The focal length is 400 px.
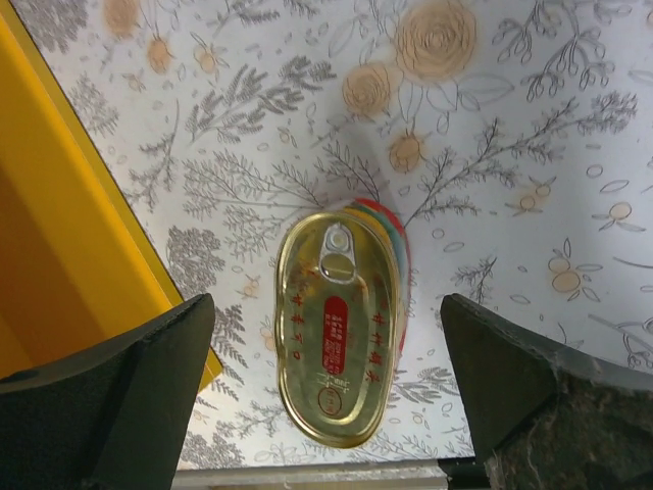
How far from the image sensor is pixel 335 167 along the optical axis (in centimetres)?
23.4

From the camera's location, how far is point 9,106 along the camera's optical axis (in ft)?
1.00

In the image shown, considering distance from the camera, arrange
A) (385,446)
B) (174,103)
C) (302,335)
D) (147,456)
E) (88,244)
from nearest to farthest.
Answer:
(147,456) < (302,335) < (174,103) < (385,446) < (88,244)

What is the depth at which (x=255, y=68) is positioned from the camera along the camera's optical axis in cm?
23.4

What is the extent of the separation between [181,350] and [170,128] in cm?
20.1

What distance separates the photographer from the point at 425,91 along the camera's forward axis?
0.20 m

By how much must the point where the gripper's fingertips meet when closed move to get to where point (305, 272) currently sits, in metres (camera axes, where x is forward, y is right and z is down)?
(0.066, -0.013, -0.007)

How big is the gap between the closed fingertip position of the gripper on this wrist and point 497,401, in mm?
68

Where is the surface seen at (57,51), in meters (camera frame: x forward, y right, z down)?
(0.287, -0.198, -0.144)

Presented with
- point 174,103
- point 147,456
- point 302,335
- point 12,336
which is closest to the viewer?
point 147,456

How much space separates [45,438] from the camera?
0.06 meters

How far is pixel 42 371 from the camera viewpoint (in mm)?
78

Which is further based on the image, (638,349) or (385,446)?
(385,446)

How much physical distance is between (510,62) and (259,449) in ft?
1.08

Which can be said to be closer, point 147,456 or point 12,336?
point 147,456

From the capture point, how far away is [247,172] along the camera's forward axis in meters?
0.26

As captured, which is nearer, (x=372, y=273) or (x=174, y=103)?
(x=372, y=273)

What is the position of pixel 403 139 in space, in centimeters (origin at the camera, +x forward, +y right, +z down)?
(21.5, 3.9, -5.9)

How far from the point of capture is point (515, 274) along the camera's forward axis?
214mm

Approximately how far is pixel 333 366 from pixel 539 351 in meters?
0.15

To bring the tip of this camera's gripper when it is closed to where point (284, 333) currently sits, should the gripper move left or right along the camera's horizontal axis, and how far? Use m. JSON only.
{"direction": "left", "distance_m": 0.026}

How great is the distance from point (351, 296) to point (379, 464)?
159 mm

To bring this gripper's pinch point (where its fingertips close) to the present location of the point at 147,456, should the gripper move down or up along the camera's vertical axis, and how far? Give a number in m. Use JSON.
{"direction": "down", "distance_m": 0.031}

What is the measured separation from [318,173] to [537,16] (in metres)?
0.13

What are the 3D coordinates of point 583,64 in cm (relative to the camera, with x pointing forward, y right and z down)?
(17.5, 11.2, -8.2)

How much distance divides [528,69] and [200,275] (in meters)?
0.24

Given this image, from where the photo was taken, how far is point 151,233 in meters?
0.31
